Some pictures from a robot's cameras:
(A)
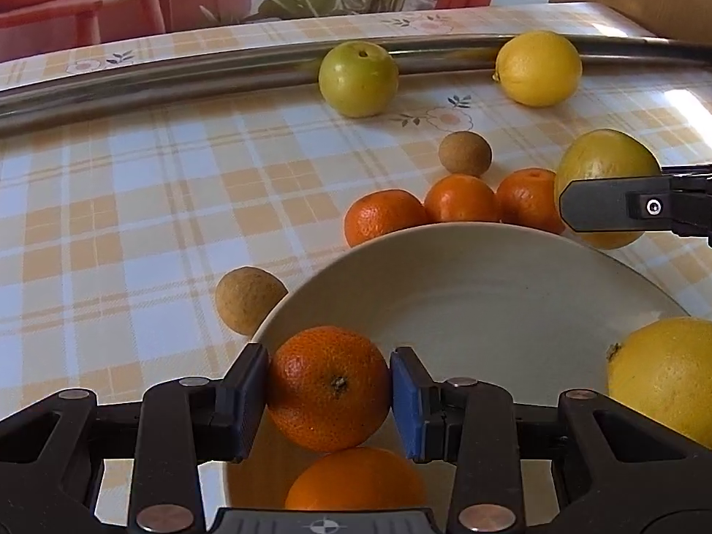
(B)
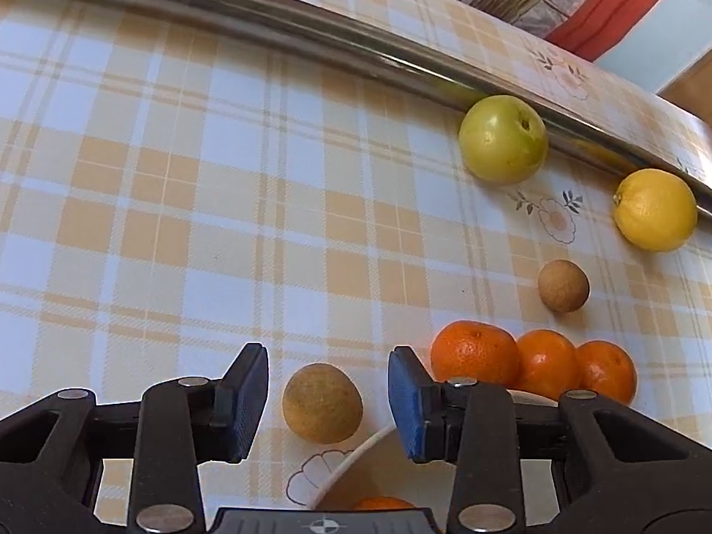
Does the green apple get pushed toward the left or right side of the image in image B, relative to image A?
right
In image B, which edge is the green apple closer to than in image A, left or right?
right
